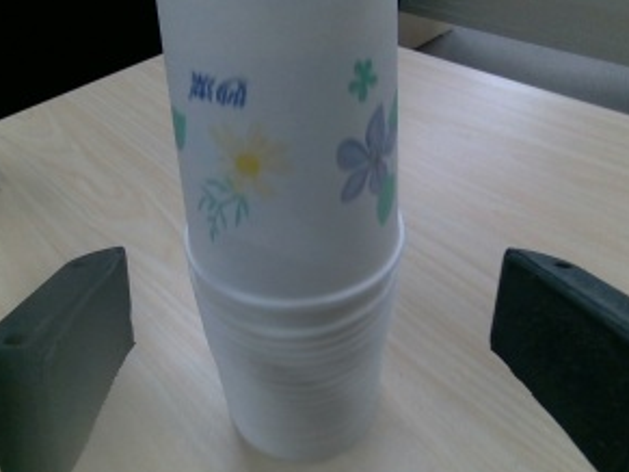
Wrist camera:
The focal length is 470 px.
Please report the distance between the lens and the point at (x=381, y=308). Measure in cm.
15.5cm
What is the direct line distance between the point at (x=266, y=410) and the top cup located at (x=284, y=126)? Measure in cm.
11.7cm
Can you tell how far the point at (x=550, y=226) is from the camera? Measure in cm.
31.4cm
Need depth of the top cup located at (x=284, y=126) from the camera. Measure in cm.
10.6cm
